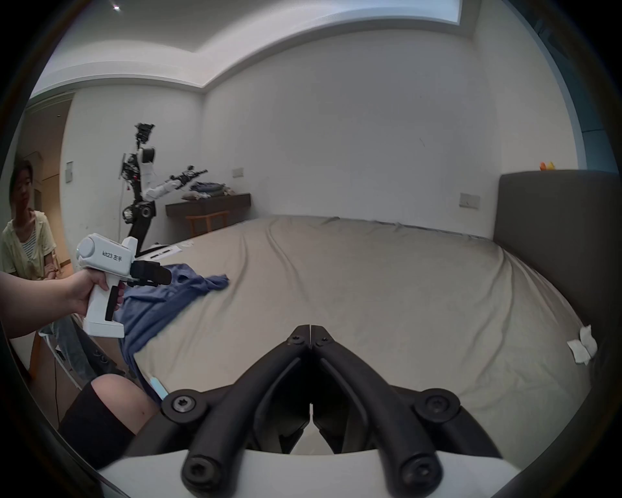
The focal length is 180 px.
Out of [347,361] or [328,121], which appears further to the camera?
[328,121]

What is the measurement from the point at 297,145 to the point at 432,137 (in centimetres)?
112.3

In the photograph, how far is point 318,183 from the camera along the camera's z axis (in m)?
1.498

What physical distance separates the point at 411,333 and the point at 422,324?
44 millimetres

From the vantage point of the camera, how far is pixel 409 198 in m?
1.219

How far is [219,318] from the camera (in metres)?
0.383

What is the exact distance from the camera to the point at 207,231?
5.068 ft

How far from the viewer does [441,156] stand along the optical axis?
1001 mm

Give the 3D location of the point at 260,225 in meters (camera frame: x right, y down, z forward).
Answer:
(-0.380, -0.181, 1.337)

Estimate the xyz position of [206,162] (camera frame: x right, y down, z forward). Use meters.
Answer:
(-1.390, -1.148, 2.019)

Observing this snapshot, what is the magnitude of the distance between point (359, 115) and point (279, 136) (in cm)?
75.5

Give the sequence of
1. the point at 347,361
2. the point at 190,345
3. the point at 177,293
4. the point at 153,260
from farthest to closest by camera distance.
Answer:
the point at 153,260 > the point at 177,293 > the point at 190,345 > the point at 347,361

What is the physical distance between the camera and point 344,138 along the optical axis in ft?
4.191

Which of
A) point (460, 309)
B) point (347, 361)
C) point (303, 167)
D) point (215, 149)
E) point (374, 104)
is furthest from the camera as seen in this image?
point (215, 149)

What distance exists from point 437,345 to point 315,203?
1438 millimetres

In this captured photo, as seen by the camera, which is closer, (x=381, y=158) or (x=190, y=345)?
(x=190, y=345)

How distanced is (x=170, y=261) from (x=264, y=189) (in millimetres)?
1265

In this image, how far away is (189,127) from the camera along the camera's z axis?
1750 millimetres

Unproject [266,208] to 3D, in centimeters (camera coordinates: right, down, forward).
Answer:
(-46.1, -41.7, 182.2)

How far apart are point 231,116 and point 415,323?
2427mm

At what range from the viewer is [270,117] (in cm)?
146.7

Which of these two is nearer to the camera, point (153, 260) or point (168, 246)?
point (153, 260)

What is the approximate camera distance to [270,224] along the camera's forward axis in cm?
133.5
